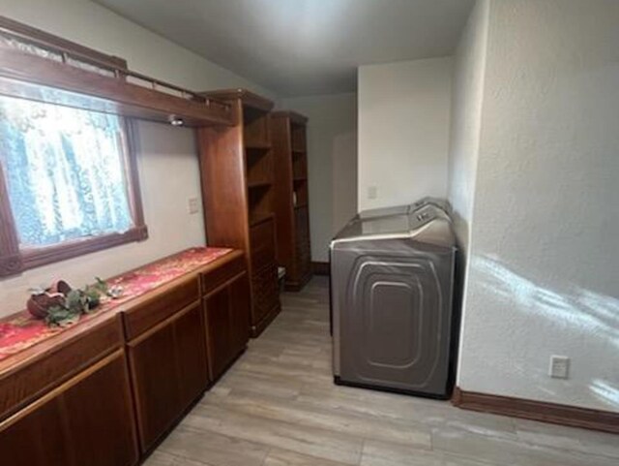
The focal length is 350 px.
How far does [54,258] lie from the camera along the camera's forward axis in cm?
173

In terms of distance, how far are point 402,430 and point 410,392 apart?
0.33 metres

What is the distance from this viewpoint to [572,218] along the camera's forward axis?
70.4 inches

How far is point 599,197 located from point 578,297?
1.76 feet

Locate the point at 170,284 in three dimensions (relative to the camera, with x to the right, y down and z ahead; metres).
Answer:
(-0.78, 0.29, 1.97)

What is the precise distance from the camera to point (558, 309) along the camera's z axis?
189 centimetres

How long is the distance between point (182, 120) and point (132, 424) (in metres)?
1.80

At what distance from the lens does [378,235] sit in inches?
85.7

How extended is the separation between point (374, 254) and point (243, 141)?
137 cm

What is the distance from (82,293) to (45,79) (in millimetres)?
915

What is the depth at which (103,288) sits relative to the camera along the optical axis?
69.6 inches

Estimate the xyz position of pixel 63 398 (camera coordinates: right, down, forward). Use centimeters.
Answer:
(-93, 63, 132)

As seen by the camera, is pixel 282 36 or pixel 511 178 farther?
pixel 282 36

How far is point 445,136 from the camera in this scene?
320cm

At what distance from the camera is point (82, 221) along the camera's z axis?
6.21ft

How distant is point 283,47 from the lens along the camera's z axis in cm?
270

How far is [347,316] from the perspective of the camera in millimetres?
2254

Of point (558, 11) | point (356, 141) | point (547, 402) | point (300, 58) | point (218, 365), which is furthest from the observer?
point (356, 141)

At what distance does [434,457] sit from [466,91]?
219 centimetres

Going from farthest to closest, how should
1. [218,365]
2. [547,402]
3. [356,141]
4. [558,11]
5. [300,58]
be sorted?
[356,141] > [300,58] > [218,365] > [547,402] > [558,11]

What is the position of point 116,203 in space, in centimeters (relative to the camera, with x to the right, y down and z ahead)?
(-116, -17, 209)

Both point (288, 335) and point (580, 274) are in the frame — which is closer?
point (580, 274)

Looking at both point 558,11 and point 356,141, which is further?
point 356,141
